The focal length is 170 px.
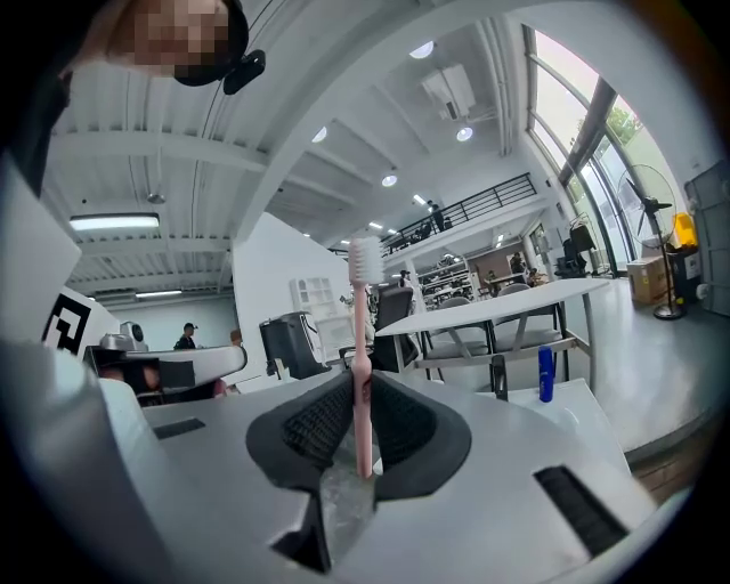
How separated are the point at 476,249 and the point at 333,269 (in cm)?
500.4

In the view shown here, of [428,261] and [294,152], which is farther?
[428,261]

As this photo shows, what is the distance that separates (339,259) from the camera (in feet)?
16.465

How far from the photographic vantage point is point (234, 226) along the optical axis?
6.863 ft

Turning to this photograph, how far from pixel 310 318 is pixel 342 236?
6309mm

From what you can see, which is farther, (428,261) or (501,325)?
(428,261)

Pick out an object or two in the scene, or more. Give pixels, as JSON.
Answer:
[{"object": "pink toothbrush", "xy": [363, 331]}]

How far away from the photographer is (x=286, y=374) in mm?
1144

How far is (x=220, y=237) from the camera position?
2.349m

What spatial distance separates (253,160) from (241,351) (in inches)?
73.89

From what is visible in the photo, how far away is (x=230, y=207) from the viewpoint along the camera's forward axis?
1830 millimetres

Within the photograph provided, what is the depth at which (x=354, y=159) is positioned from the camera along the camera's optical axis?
5089mm

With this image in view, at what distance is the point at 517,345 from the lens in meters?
0.728

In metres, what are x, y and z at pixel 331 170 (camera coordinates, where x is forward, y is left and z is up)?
(5.286, 1.165, 4.132)

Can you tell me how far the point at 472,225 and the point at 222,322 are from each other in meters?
7.683

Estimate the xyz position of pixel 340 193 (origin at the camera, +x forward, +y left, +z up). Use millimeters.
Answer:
(6609, 1008, 3967)

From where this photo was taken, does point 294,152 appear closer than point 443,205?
Yes

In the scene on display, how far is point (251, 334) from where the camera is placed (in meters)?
2.197
